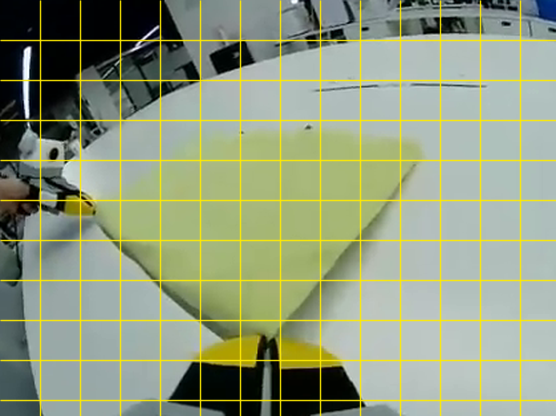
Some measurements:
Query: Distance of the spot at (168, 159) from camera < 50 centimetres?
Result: yep
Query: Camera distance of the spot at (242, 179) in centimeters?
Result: 26
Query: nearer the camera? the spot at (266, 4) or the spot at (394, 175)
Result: spot at (394, 175)
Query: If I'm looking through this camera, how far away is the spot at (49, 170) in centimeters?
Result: 33
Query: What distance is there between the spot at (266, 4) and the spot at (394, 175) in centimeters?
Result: 317
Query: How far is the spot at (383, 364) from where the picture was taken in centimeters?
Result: 10
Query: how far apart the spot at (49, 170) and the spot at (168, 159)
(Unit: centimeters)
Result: 21
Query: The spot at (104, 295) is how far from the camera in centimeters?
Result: 20
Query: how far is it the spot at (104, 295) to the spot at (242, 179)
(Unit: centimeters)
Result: 17
